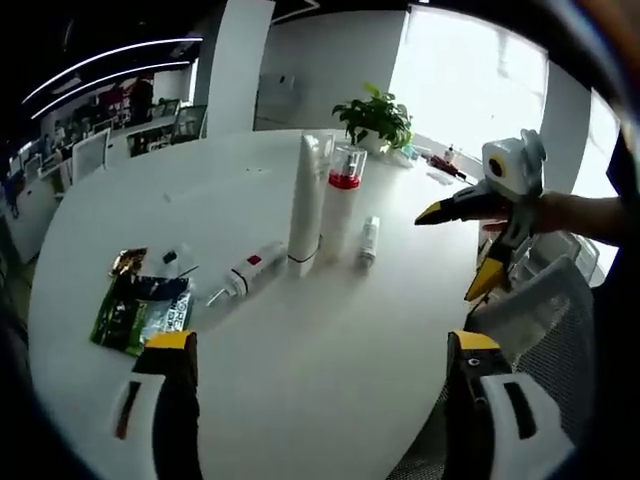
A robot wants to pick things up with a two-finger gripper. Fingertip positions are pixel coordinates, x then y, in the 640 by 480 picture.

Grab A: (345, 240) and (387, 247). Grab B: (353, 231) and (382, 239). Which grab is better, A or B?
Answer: B

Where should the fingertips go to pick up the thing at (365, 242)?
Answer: [[357, 236], [377, 242]]

